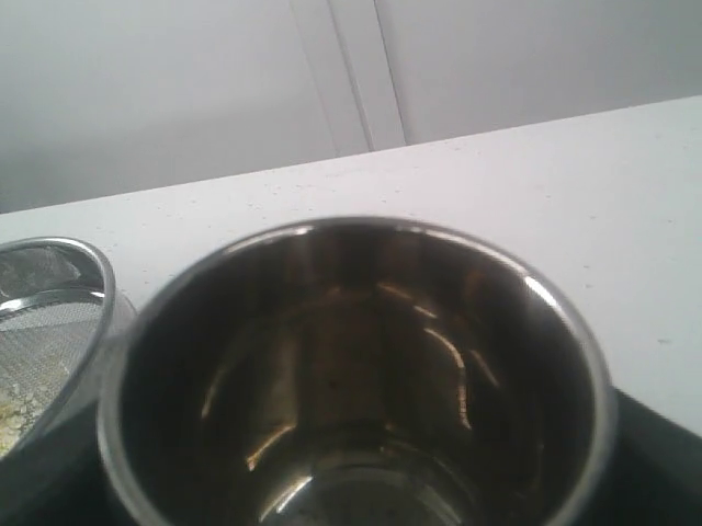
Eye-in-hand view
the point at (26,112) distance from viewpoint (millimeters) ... 967
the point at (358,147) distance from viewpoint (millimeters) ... 909
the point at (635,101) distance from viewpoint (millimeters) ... 796
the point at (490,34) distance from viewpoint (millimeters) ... 778
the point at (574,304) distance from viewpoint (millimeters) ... 256
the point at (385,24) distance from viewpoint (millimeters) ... 794
